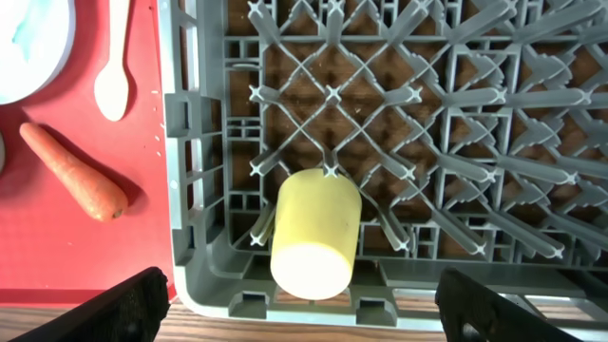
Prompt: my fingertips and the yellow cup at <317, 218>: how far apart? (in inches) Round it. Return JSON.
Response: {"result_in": 5}

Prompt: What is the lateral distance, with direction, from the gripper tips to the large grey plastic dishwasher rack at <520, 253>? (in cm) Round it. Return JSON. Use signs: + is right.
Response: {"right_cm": 21}

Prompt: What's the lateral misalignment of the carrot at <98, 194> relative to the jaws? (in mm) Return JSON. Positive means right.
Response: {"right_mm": -198}

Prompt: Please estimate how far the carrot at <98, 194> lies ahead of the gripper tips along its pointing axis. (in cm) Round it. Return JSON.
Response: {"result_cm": 19}

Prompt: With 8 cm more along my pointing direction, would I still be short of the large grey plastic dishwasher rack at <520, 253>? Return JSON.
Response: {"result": true}

